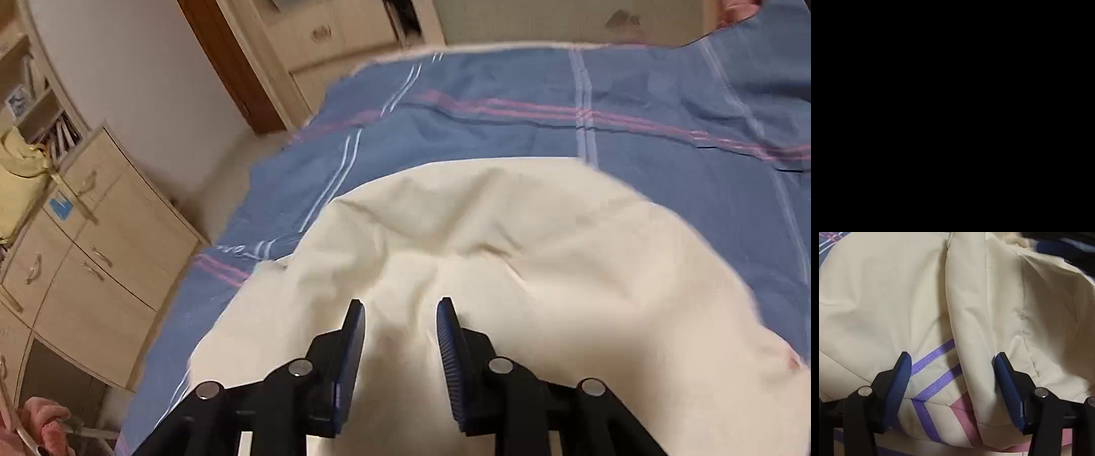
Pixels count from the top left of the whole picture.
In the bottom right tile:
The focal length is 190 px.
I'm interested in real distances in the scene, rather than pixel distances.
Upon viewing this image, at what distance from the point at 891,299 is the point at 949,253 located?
0.06 meters

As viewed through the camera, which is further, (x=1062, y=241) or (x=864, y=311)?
(x=1062, y=241)

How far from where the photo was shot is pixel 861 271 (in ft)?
0.36

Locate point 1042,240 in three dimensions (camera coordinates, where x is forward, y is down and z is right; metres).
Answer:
(0.141, -0.090, 0.079)

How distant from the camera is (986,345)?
117mm

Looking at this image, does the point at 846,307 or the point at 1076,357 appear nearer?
the point at 846,307

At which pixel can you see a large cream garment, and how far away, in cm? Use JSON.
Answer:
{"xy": [890, 285], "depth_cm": 12.0}

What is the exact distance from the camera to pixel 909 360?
0.357 ft

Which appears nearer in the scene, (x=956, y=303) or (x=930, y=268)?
(x=956, y=303)

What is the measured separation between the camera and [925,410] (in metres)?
0.10

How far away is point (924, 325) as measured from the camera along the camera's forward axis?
128 mm

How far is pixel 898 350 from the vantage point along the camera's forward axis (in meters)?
0.11

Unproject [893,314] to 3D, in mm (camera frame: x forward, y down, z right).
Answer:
(117, -19, -41)

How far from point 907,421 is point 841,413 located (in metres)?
0.04

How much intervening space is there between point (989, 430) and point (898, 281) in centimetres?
11.6

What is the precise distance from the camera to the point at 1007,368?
0.337ft

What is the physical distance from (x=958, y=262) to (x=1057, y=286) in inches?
4.09

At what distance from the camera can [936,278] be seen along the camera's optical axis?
5.56 inches
